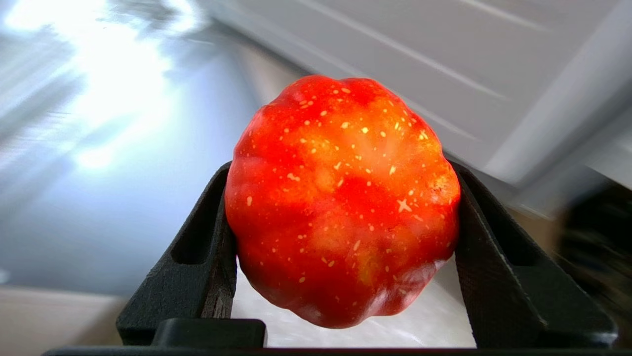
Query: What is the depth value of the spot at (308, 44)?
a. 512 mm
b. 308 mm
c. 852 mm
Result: b.
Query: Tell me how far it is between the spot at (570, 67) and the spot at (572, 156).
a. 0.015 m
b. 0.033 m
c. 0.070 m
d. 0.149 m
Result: c.
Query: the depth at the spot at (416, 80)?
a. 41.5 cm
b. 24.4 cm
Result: b.
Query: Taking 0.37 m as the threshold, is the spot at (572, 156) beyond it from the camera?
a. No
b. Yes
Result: a.
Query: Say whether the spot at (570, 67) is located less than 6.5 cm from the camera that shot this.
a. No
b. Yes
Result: a.
